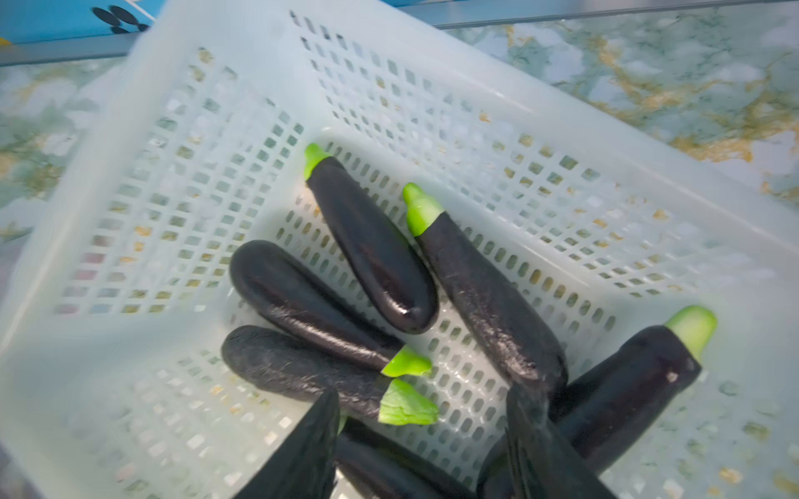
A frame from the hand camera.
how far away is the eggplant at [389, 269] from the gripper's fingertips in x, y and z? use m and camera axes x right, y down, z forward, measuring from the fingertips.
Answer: [-0.017, -0.036, 0.084]
